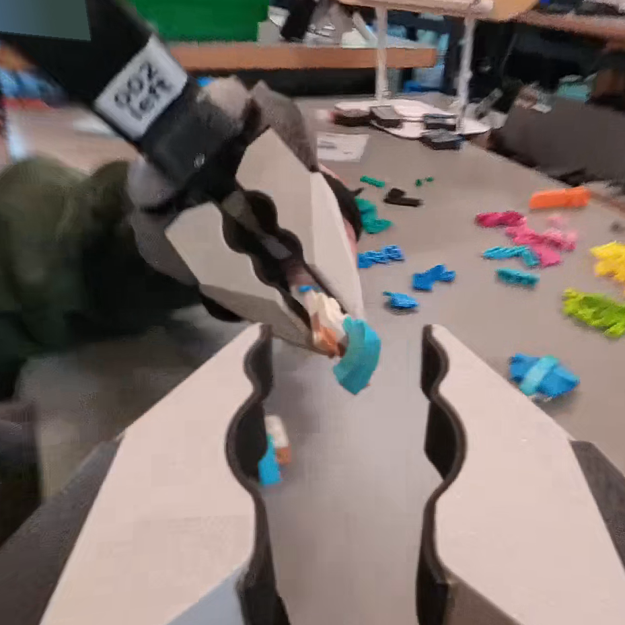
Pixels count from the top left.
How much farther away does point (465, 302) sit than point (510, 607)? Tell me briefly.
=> Depth-wise, point (465, 302) exceeds point (510, 607) by 345 millimetres.
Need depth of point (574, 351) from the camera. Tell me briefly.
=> Seen from the camera, point (574, 351) lies at a depth of 352 millimetres.
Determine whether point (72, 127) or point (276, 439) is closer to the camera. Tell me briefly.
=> Of point (72, 127) and point (276, 439), the camera is closer to point (276, 439).
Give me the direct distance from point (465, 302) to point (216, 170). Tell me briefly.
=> A straight line from point (465, 302) to point (216, 170) would be 227 millimetres long.
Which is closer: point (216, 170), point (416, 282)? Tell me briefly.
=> Between point (216, 170) and point (416, 282), the one that comes first in depth is point (216, 170).
